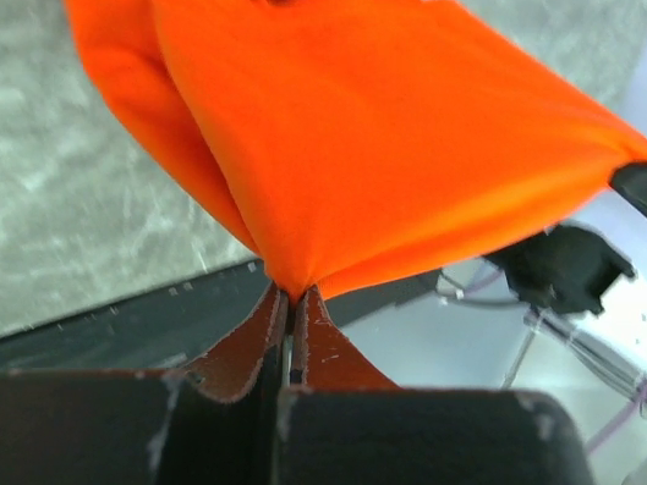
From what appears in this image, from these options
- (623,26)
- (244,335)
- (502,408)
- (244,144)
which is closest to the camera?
(502,408)

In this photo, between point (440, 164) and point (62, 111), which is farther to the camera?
point (62, 111)

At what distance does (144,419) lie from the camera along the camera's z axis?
32mm

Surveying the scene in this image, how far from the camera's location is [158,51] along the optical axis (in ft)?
0.69

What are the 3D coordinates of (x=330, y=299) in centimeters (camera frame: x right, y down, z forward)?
(0.7, 5.4, 45.3)

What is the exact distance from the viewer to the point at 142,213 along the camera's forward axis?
294 mm

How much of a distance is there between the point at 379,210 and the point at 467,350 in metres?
0.64

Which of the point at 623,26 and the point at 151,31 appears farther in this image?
the point at 623,26

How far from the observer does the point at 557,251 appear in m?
0.46

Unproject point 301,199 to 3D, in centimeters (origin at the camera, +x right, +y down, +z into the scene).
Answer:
(-0.8, -1.5, 16.6)

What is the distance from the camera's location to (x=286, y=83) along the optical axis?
21.3 cm

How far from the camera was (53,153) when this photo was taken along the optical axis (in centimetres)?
24.5

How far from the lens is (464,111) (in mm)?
224

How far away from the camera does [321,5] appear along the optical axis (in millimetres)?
261

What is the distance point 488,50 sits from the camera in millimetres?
255

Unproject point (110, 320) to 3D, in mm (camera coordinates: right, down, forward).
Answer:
(-143, 52, 319)

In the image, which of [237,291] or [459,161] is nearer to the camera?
[459,161]

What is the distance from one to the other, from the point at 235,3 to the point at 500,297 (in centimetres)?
60.6

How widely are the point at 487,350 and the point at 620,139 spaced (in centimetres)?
63.1

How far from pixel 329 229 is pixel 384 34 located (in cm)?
14.7

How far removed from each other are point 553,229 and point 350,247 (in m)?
0.38

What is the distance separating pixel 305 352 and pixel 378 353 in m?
0.50

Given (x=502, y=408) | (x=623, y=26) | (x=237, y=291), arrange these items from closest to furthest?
(x=502, y=408) < (x=237, y=291) < (x=623, y=26)
